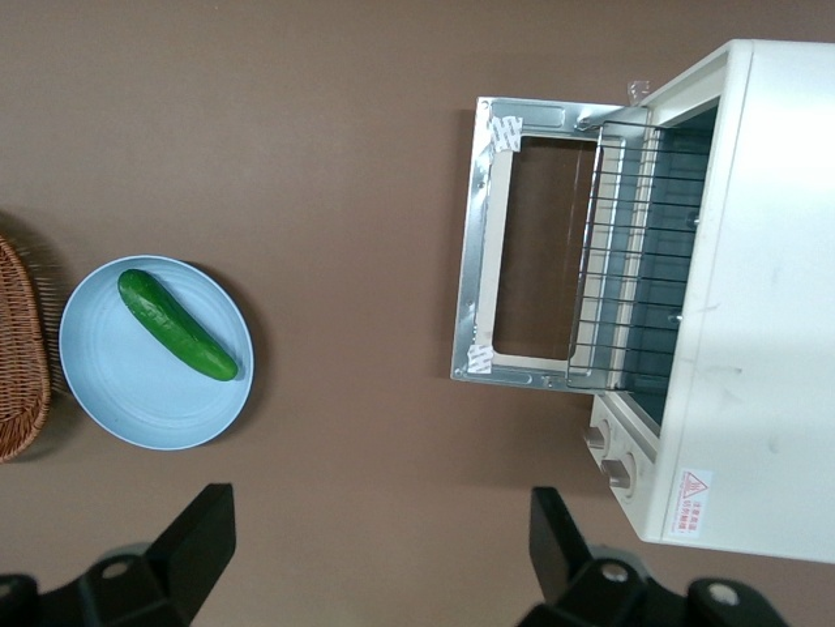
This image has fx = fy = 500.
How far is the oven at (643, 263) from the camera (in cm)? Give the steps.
True size ~ 38.7 cm
Opposite edges: (643, 99), (643, 537)
Apparent size = 537 - 99 = 438 px
Distance = focal length * true size / apparent size = 500 * 38.7 / 438 = 44.2 cm
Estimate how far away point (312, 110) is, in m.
0.532
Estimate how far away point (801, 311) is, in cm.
33.6
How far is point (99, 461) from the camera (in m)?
0.617
